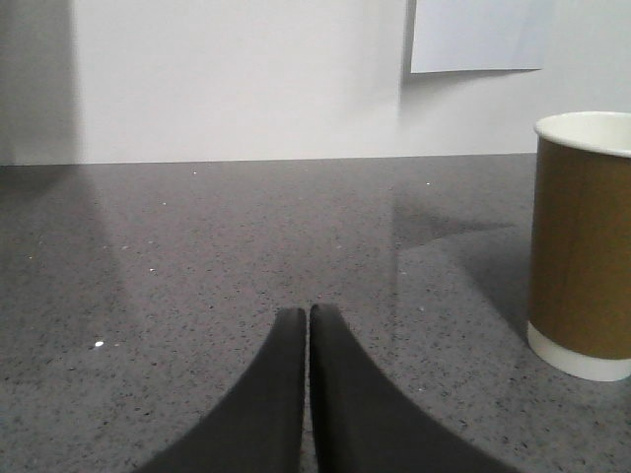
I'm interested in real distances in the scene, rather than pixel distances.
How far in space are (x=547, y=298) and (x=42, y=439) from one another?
27.1cm

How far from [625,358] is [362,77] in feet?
1.57

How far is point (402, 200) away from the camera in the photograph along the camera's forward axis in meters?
0.54

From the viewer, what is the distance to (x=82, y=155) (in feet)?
2.21

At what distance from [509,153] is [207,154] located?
42.9cm

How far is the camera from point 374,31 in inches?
24.79

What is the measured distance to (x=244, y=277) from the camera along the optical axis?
38.0 cm

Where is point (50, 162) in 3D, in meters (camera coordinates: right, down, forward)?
(-0.345, -0.072, 0.672)

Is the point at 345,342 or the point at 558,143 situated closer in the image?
the point at 345,342

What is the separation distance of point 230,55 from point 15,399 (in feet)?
1.59

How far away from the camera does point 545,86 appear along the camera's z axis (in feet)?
2.19

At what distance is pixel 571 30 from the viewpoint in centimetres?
64.0

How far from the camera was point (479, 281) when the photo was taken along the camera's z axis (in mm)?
373

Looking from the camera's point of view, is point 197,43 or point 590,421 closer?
point 590,421

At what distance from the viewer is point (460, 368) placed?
0.28m

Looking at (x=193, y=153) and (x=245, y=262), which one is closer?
(x=245, y=262)

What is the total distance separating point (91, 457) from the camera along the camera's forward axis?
0.23 m

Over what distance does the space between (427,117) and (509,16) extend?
15.7 centimetres

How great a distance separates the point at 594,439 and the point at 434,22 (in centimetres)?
49.1

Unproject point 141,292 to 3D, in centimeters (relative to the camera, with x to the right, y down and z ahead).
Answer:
(-12.0, 5.8, 36.2)

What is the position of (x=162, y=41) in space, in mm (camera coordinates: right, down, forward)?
(-178, -219, 621)

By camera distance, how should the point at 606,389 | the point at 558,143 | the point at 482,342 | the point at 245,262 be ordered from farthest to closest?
the point at 245,262 > the point at 482,342 > the point at 606,389 > the point at 558,143

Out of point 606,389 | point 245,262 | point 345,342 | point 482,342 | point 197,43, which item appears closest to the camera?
point 345,342
